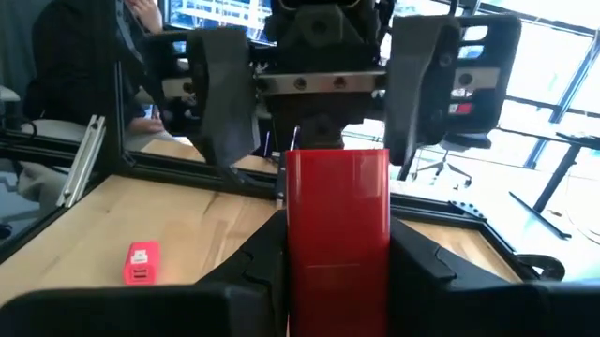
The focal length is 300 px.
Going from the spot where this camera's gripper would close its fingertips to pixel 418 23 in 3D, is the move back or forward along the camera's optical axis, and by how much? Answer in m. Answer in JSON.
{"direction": "forward", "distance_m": 0.020}

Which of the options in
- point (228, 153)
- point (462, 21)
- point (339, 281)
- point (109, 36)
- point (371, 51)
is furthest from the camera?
point (109, 36)

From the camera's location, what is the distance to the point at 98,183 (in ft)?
1.69

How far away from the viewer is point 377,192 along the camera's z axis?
0.08 m

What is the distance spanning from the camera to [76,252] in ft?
1.24

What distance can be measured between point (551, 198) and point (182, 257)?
3843 millimetres

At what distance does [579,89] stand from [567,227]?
1.64m

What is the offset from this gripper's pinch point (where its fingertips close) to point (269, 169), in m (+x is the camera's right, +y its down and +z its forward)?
(-0.092, -0.014, 0.581)

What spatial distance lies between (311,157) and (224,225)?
0.44 m

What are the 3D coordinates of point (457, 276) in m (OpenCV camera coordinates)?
(0.031, 0.022, 0.061)

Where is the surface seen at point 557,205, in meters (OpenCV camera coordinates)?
(2.656, 0.396, 3.158)

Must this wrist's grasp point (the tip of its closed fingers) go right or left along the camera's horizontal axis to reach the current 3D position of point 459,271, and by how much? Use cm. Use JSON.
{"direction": "right", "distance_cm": 2.2}

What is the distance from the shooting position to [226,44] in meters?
0.14

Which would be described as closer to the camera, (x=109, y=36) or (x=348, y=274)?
(x=348, y=274)

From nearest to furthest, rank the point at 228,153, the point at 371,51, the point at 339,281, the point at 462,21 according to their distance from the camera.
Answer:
1. the point at 339,281
2. the point at 228,153
3. the point at 462,21
4. the point at 371,51

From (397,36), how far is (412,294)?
103mm

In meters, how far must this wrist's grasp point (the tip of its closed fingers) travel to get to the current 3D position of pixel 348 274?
0.03

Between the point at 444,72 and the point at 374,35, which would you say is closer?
the point at 444,72

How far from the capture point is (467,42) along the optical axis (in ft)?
0.47

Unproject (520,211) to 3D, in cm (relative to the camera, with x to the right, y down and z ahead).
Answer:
(210.4, 42.2, 292.9)

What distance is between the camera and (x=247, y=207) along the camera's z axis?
1.786 feet

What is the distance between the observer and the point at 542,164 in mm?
3500

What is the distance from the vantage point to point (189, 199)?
20.84 inches

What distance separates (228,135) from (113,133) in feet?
1.66

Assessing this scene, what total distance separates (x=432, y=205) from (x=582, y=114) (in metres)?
4.04

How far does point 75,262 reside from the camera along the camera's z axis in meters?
0.37

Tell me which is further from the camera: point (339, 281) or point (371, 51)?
point (371, 51)
